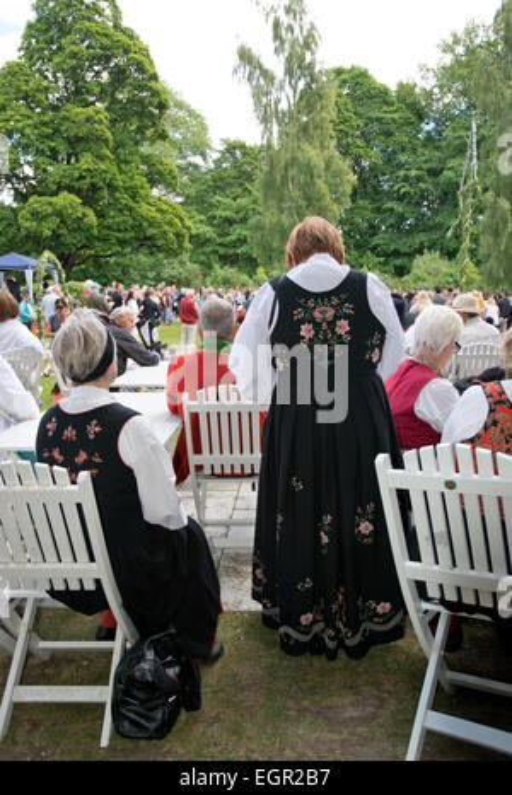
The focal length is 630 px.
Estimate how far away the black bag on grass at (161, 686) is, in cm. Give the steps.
Edge pixels: (156, 634), (155, 740)
True size: about 35.1 cm
Size in pixels = sqrt((156 - 155)^2 + (740 - 634)^2) = 106 px
Depth = focal length * true size / size in pixels = 630 * 35.1 / 106 = 208.6 cm
